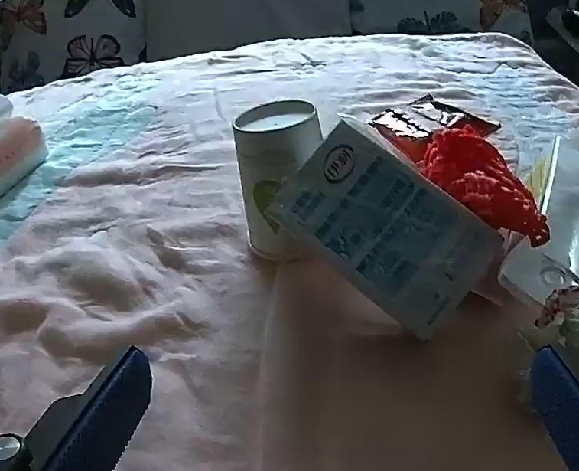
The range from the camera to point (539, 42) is 1283mm.
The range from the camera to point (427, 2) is 1164mm.
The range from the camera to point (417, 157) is 337mm.
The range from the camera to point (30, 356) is 263mm.
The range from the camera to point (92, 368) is 254mm.
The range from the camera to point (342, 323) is 261mm.
